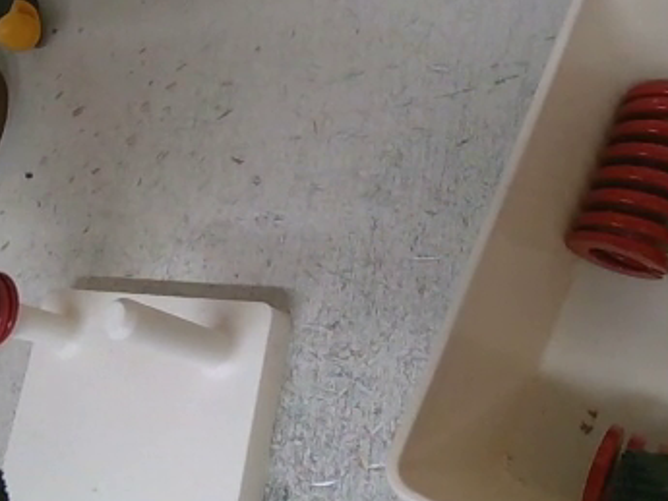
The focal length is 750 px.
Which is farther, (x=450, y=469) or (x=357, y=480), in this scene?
(x=357, y=480)

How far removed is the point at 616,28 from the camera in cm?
20.9

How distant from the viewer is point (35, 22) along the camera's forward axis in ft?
1.280

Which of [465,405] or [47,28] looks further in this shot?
[47,28]

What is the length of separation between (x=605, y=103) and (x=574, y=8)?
3.7 cm

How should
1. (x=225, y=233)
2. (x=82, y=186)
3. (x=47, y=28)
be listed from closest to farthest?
(x=225, y=233) < (x=82, y=186) < (x=47, y=28)

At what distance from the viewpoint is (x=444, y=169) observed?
0.278 metres

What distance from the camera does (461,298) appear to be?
0.186 m

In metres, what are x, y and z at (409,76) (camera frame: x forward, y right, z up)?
(0.296, 0.029, 0.068)

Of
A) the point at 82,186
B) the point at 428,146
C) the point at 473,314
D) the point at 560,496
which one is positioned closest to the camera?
the point at 473,314

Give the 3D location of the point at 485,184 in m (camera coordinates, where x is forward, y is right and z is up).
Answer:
(0.269, 0.053, 0.023)

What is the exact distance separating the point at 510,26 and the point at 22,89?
0.861 ft

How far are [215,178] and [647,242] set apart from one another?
0.178m

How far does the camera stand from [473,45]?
0.288 m

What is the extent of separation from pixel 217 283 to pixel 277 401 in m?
0.058

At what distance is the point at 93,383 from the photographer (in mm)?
301

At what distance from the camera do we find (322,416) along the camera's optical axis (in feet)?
0.879

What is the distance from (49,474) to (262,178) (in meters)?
0.147

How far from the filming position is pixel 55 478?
11.54 inches

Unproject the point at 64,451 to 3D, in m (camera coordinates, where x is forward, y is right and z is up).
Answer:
(0.296, -0.108, -0.081)

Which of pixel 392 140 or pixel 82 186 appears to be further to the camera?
pixel 82 186

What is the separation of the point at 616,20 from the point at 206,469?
19.5 cm

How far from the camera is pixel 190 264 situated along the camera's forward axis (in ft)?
1.033
